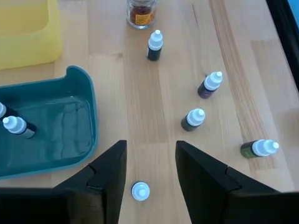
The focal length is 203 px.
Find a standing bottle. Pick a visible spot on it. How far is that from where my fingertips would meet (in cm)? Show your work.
Where the fingertips would meet: pixel (150, 149), depth ≈ 11.0 cm
Standing bottle: pixel (140, 191), depth ≈ 18.8 cm
Ahead = object depth - fingertip depth = 18.8 - 11.0 = 7.8 cm
Right of the fingertips ≈ -0.2 cm
Down from the fingertips ≈ 5.3 cm
Total distance = √(ahead² + right² + down²) = √(7.8² + (-0.2)² + 5.3²) = 9.4 cm
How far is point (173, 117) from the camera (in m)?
0.258
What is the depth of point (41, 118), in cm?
25.2
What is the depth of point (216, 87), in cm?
23.8
